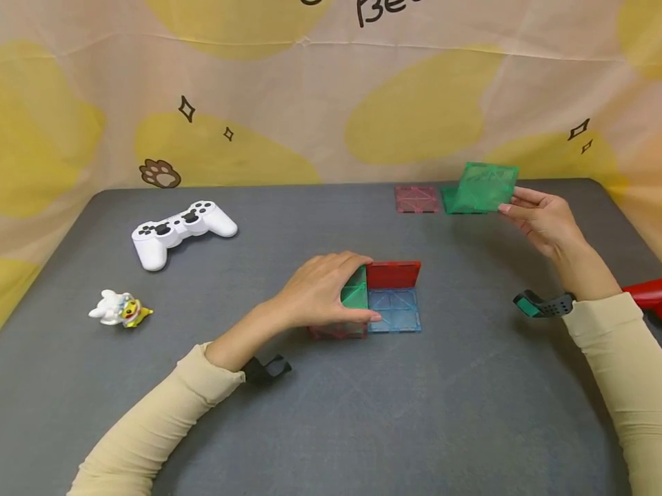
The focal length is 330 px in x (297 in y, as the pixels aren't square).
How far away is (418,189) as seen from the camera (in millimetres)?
630

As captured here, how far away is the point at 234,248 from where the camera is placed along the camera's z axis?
22.40 inches

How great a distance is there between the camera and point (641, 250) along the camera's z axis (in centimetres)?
52.3

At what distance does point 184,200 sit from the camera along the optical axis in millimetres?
666

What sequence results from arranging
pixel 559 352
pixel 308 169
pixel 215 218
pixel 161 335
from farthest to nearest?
pixel 308 169 > pixel 215 218 > pixel 161 335 > pixel 559 352

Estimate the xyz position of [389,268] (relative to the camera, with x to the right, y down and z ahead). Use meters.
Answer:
(0.081, 0.031, 0.442)

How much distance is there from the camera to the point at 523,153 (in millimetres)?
581

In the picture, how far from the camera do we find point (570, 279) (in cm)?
36.5

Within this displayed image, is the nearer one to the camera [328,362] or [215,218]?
[328,362]

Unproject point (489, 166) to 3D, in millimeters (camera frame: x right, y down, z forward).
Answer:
(235, -134, 465)

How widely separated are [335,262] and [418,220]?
24.7 centimetres

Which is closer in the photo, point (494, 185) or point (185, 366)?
point (185, 366)

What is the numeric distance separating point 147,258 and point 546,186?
2.600 feet

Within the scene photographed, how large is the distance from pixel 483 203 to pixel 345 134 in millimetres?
269

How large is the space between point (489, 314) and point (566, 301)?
0.360 feet

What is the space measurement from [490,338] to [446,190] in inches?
12.97

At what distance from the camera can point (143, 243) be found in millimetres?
539

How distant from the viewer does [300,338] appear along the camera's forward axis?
1.484 feet

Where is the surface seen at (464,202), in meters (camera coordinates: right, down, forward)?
(0.200, -0.076, 0.477)

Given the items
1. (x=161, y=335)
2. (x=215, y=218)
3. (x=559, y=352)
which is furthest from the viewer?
(x=215, y=218)

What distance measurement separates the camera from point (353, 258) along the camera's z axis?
16.20 inches

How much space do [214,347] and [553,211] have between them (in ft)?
1.422

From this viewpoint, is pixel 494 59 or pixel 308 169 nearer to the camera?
pixel 494 59
